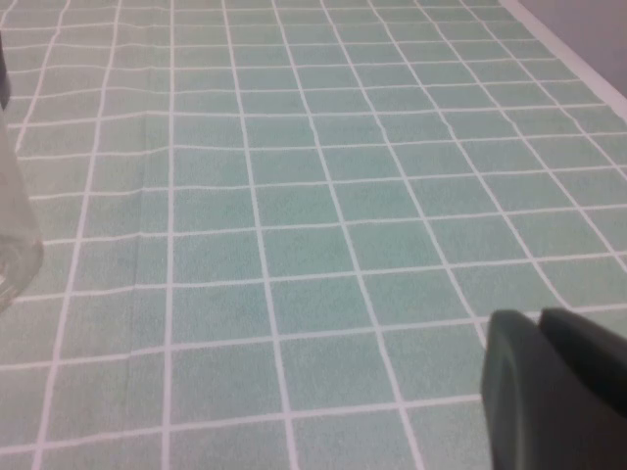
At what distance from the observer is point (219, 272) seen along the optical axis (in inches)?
11.44

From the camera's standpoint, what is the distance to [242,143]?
1.228ft

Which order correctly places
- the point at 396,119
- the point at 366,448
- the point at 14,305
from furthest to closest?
the point at 396,119, the point at 14,305, the point at 366,448

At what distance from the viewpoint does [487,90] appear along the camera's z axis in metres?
0.444

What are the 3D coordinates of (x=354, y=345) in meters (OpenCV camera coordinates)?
(0.019, 0.043, 0.264)

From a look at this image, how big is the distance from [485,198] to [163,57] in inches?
10.50

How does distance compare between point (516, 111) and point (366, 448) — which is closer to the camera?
point (366, 448)

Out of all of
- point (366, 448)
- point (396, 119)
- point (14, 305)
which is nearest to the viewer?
point (366, 448)

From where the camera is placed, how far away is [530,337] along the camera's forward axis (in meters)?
0.102

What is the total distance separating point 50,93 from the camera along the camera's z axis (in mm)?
406

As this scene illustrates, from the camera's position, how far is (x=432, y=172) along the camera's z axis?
0.363 m

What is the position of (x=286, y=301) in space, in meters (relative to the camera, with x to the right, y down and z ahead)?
(-0.012, 0.025, 0.280)

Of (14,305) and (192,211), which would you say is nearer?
(14,305)

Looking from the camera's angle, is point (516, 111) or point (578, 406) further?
point (516, 111)

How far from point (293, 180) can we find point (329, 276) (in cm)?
8.0

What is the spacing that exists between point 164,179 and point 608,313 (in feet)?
0.801

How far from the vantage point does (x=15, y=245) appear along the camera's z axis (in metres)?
0.297

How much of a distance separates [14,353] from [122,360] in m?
0.045

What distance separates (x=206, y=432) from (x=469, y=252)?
16.4 cm

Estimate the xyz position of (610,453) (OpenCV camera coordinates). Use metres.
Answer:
(0.035, 0.024, 0.071)

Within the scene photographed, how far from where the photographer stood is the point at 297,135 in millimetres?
385

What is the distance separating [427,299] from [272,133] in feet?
0.530

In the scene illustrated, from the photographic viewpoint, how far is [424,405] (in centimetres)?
24.5
